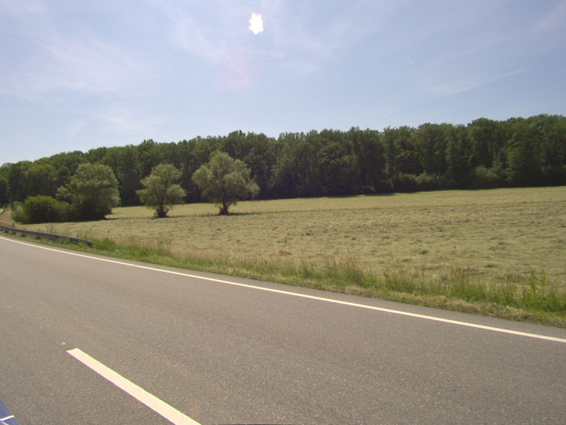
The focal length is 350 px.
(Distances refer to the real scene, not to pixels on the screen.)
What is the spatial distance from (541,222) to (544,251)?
62.6 feet

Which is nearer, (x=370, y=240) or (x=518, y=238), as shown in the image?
(x=518, y=238)

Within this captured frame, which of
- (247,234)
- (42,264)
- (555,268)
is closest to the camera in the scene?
(42,264)

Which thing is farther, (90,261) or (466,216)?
(466,216)

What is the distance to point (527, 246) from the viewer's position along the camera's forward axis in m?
20.5

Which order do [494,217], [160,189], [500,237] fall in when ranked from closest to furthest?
1. [500,237]
2. [494,217]
3. [160,189]

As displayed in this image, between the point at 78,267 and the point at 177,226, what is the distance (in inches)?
1803

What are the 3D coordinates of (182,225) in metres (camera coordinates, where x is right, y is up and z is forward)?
(-16.58, -2.09, 56.78)

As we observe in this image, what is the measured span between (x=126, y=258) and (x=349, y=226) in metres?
31.1

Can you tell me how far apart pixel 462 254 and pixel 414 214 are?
38.5 m

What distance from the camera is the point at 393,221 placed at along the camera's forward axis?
1655 inches

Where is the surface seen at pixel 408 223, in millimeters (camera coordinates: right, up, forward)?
(13826, -1163, 40418)

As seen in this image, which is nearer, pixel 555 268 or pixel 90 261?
pixel 90 261

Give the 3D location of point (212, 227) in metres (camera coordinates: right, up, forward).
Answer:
(-9.89, -2.02, 48.81)

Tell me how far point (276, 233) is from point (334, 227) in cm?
697

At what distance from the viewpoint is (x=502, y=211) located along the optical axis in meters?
51.6

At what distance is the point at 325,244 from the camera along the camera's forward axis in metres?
25.4

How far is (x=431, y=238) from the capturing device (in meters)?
25.1

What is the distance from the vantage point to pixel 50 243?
18.8 meters

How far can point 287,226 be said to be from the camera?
44.6 m

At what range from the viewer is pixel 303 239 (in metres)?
28.9

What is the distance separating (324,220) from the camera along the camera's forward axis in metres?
51.0

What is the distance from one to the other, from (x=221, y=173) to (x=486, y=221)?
5267cm
